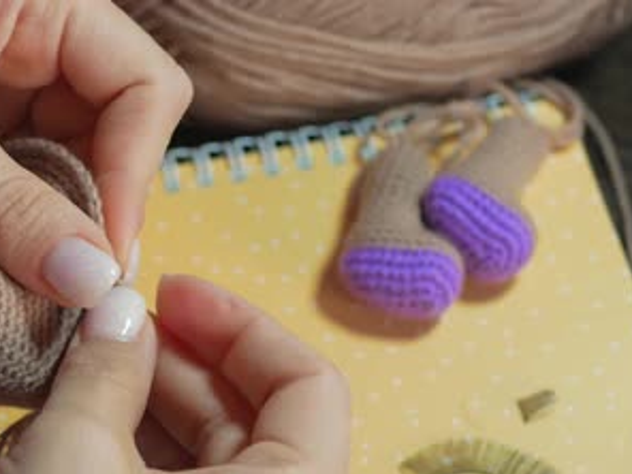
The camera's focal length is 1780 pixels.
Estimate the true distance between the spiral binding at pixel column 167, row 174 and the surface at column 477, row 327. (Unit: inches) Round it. Roughly 3 in
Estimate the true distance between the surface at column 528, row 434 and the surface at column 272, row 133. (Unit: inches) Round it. Roughly 3 in
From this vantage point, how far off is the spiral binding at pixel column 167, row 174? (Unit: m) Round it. Roughly 0.35 m
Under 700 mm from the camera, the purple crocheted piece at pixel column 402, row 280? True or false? True
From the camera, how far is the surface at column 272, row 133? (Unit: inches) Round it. Roughly 14 in
